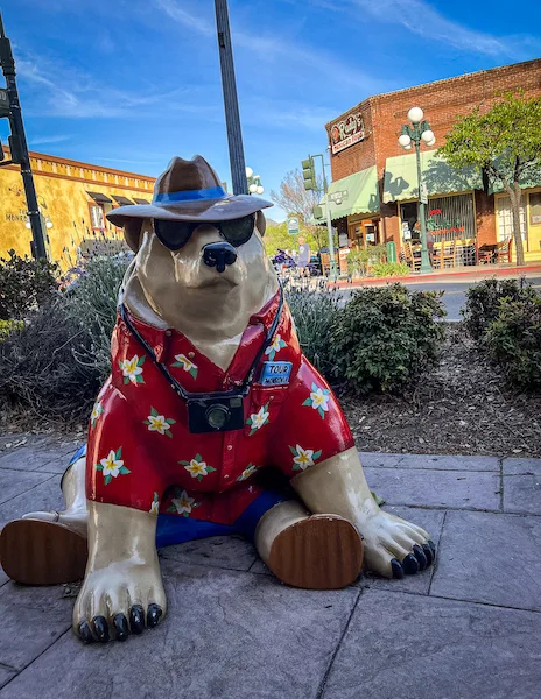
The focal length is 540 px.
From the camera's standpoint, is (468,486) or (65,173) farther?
(65,173)

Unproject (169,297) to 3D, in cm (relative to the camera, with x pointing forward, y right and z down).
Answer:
(159, -30, -15)

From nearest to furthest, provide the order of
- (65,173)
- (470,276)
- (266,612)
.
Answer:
(266,612), (470,276), (65,173)

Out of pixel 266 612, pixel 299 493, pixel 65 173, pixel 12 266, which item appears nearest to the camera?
pixel 266 612

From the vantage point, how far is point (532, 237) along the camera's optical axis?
18.1 meters

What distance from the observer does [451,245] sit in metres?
19.1

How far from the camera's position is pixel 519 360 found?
132 inches

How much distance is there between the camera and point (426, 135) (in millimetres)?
15211

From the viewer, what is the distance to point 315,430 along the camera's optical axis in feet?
6.14

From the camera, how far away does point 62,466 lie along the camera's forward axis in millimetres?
3305

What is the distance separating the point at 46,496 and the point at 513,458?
2.39m

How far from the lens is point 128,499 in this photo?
5.61ft

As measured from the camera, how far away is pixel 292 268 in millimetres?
6949

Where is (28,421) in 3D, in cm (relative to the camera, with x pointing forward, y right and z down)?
(434, -194, 58)

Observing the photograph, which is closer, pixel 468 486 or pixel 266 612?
pixel 266 612

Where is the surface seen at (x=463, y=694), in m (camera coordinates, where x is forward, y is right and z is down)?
(1.23, 0.44, 0.79)

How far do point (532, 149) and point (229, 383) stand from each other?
630 inches

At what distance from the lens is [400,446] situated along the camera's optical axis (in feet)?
10.2

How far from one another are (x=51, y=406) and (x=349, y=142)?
19067 millimetres

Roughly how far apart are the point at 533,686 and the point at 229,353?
1.12 m

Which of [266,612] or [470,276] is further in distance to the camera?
[470,276]

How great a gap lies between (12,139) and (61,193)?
771 inches

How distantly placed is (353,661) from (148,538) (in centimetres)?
73
